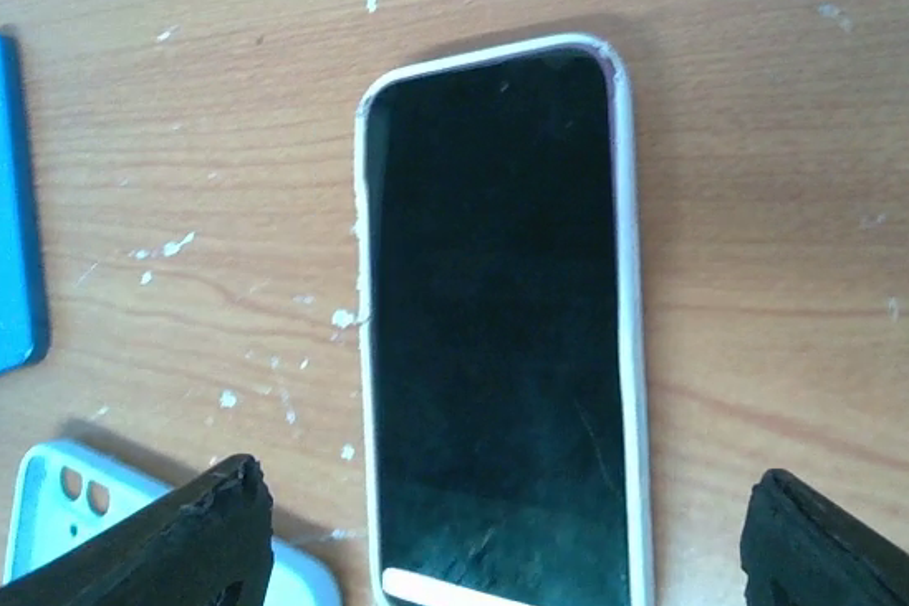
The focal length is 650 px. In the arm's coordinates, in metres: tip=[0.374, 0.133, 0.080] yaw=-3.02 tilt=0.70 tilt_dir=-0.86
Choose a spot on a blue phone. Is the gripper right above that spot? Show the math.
Blue phone: pixel (10, 315)
Going straight down, the gripper lands at: (618, 427)
Error right in the image ≈ -0.251 m
Error up in the image ≈ 0.028 m
Image right, in the arm's axes = (cos(yaw), sin(yaw)) = (cos(-3.02), sin(-3.02)) = (-0.993, -0.121)
Image up, in the arm's axes = (-sin(yaw), cos(yaw)) = (0.121, -0.993)
Move = error right * image right + error up * image up = -0.251 * (-0.993, -0.121) + 0.028 * (0.121, -0.993) = (0.253, 0.003) m
Target = tip + move = (0.374, 0.133) + (0.253, 0.003) = (0.627, 0.136) m
Length of the move = sqrt(0.253^2 + 0.003^2) = 0.253 m
Lined up (within 0.02 m)? 0.253 >= 0.02, so no
